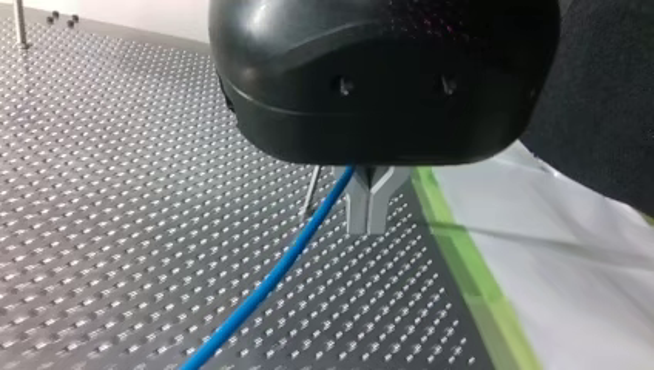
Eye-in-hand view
**Please report the distance between the lens and the spot at column 125, row 37. Give it in inches.**
30.6 inches.

**Please report the distance between the lens and the spot at column 583, row 261. Give it in inches.**
24.0 inches.

**Please report the distance between the lens and the spot at column 597, row 107. Give it in inches.**
31.6 inches.

**Please report the distance between the lens and the spot at column 591, row 184. Give it in inches.**
32.6 inches.

**Please report the distance between the lens and the spot at column 543, row 352. Give it in inches.**
17.6 inches.

**Please report the distance between the lens and the spot at column 48, row 184. Give it in inches.**
17.8 inches.

**Depth to the spot at column 636, row 326, please. Give it in inches.**
20.7 inches.

